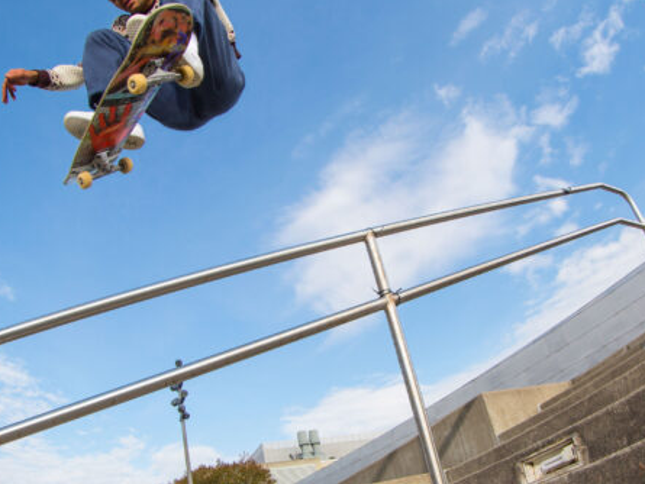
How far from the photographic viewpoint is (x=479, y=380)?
1986 cm

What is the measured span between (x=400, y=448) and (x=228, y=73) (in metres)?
3.75

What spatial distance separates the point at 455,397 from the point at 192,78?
17.2m

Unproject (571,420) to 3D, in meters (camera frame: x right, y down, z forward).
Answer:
(1.13, 0.81, 2.56)

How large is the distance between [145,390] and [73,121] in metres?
3.66

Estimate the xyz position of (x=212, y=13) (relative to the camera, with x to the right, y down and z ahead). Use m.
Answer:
(-0.77, -1.60, 4.45)

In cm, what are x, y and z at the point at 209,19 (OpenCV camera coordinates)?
(-79, -156, 445)

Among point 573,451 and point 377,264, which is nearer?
point 573,451

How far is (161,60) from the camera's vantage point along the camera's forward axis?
431 cm

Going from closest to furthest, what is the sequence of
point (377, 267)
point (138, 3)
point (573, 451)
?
1. point (573, 451)
2. point (377, 267)
3. point (138, 3)

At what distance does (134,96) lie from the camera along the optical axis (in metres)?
4.59

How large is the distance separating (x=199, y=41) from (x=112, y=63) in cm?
65

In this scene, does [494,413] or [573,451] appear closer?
[573,451]

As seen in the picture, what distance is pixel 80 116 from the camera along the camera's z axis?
5014 mm

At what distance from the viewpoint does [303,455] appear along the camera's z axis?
34.3 m

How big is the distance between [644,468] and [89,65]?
443 cm

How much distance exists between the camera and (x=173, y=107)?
4958 millimetres

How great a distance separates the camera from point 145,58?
4.25 metres

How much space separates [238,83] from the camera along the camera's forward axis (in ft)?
16.1

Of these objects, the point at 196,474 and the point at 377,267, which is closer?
the point at 377,267

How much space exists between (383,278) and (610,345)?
1621 centimetres

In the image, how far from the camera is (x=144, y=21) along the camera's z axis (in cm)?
414

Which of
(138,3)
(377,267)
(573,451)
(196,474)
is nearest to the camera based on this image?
(573,451)
